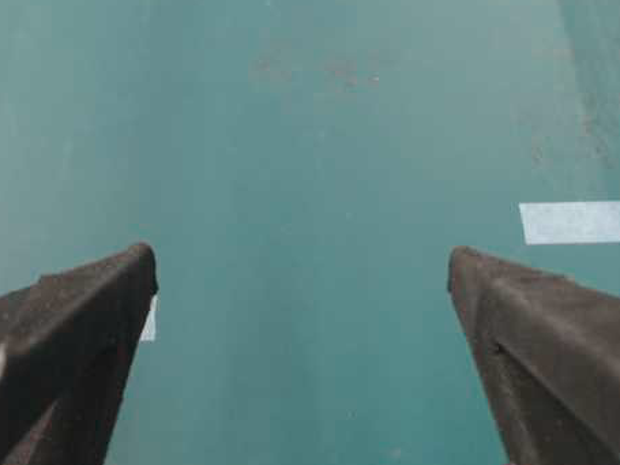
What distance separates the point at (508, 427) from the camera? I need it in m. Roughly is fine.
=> 0.13 m
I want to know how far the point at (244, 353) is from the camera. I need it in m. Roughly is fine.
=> 0.28 m
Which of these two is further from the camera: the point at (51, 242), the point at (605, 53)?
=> the point at (605, 53)
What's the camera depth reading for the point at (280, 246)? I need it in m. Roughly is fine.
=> 0.31 m
